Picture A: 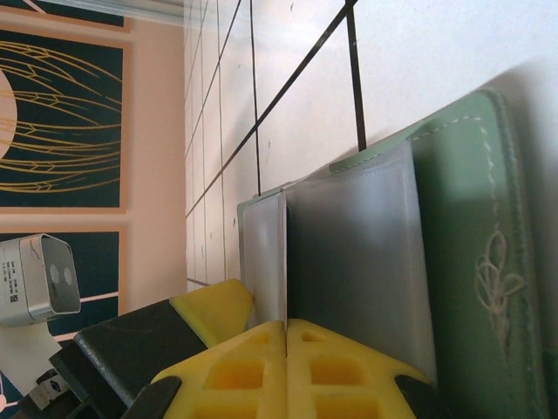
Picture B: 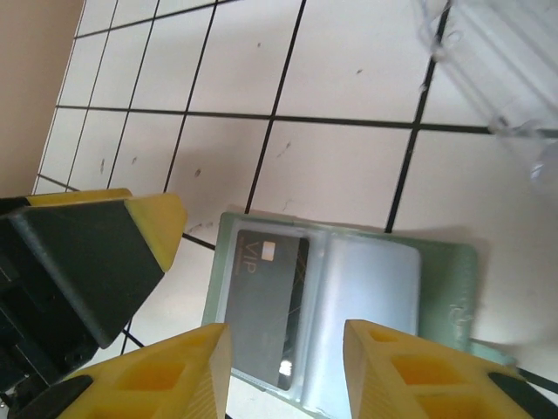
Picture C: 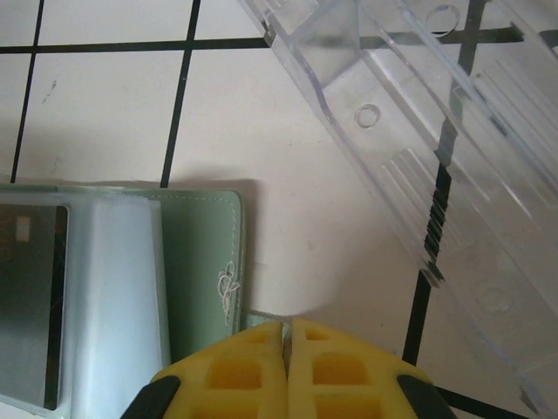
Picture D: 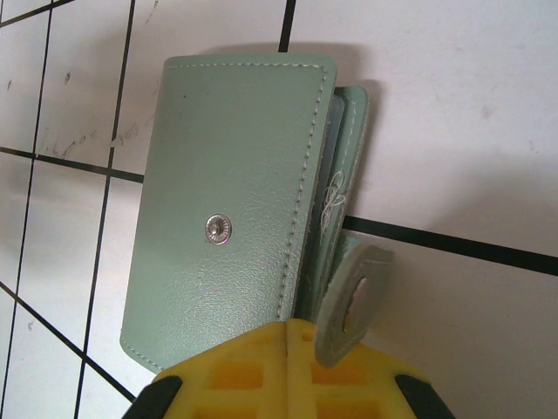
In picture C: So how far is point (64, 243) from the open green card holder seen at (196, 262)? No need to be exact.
Around 62 millimetres
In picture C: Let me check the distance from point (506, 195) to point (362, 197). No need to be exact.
Around 38 millimetres
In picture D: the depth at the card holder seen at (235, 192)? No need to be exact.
Around 100 millimetres
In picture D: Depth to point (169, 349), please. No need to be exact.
Around 112 millimetres
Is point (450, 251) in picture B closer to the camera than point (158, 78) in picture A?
Yes
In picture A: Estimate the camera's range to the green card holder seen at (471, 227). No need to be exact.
Around 61 millimetres
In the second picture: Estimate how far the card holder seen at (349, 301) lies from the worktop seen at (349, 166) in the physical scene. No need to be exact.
Around 76 millimetres
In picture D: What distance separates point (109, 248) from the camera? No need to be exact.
Around 174 millimetres
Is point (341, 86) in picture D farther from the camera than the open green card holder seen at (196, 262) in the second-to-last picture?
No
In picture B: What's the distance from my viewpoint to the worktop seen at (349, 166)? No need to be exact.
Around 199 millimetres
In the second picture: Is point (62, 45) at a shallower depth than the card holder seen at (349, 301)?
No
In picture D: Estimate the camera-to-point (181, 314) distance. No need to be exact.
Around 110 millimetres
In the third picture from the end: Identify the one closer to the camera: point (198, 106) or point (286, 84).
Point (286, 84)
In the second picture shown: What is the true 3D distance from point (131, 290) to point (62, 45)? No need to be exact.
Around 535 millimetres
